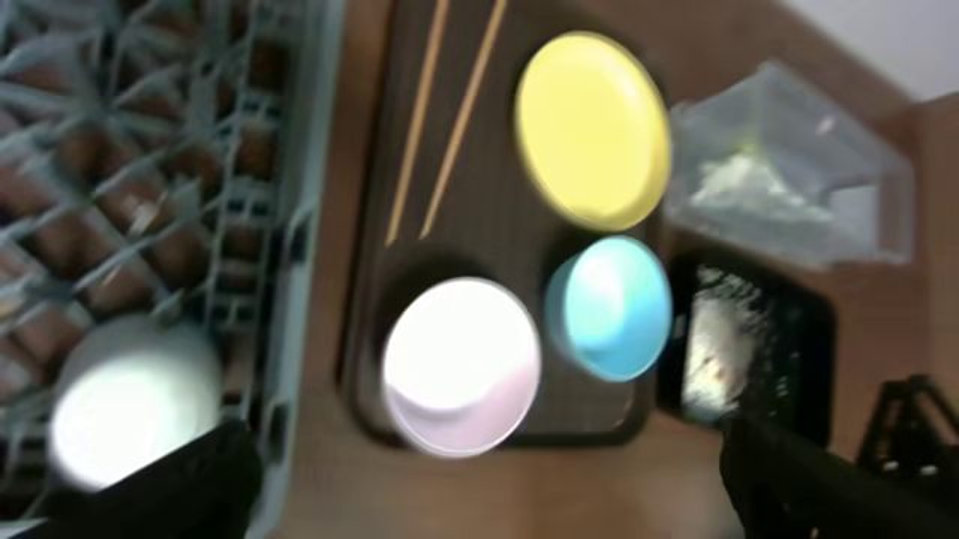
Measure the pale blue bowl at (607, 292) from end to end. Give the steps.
Actual span ≈ 12.3 cm
Edge pixels: (608, 237), (608, 381)
Apparent span = 381 - 237 = 144 px
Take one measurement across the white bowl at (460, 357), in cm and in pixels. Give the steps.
Actual span ≈ 12.2 cm
Edge pixels: (461, 279), (461, 457)
Apparent span = 457 - 279 = 178 px
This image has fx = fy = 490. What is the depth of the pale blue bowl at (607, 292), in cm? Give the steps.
Depth = focal length × actual span / apparent span = 490 × 12.3 / 144 = 41.9 cm
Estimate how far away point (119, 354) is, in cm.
20.4
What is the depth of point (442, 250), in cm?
38.6
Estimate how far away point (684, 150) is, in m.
0.528
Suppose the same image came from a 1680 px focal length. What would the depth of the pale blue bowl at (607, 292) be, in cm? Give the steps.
Depth = focal length × actual span / apparent span = 1680 × 12.3 / 144 = 143.5 cm
